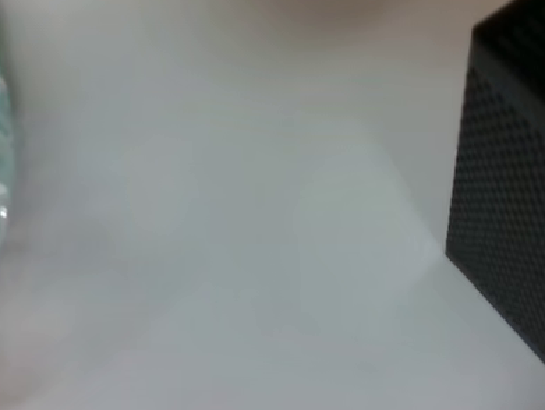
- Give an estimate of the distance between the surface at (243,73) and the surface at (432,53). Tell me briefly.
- I'd say 6.1 cm.
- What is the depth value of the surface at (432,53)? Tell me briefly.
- 26.7 cm, roughly.
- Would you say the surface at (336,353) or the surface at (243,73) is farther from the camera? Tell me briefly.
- The surface at (243,73) is deeper.
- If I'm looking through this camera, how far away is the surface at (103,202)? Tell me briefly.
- The surface at (103,202) sits about 26.4 cm away.
